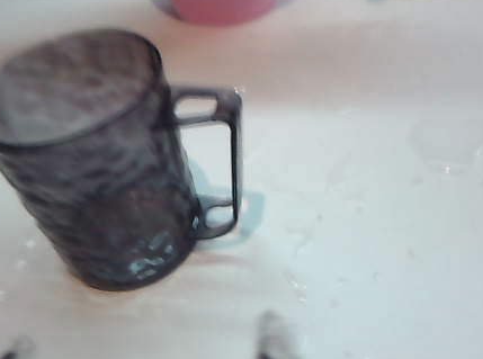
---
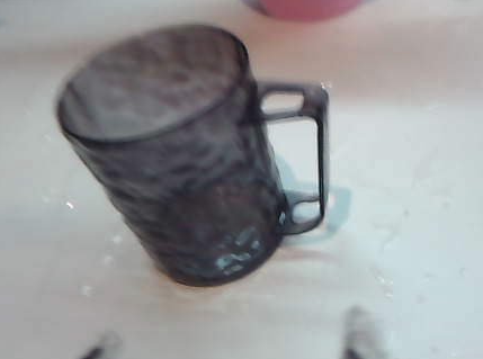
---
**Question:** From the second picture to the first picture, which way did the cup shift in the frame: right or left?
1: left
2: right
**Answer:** 1

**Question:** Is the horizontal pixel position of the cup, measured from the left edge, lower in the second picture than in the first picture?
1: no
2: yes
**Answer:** 1

